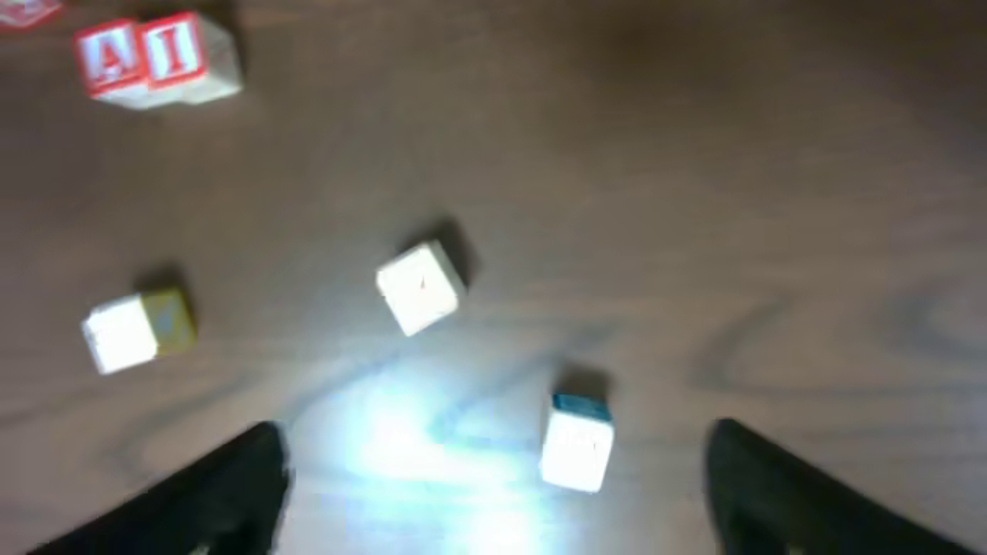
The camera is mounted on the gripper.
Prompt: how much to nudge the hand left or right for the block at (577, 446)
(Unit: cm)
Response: right 4.1 centimetres

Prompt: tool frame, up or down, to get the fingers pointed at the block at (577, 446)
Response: down

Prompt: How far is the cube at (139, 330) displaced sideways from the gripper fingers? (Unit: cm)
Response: left 17.4 centimetres

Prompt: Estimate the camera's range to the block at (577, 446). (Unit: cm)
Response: 23.4 centimetres

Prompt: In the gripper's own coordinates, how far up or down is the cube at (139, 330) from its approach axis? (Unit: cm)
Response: down 5.6 centimetres

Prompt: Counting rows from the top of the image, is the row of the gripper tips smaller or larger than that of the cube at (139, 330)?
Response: larger

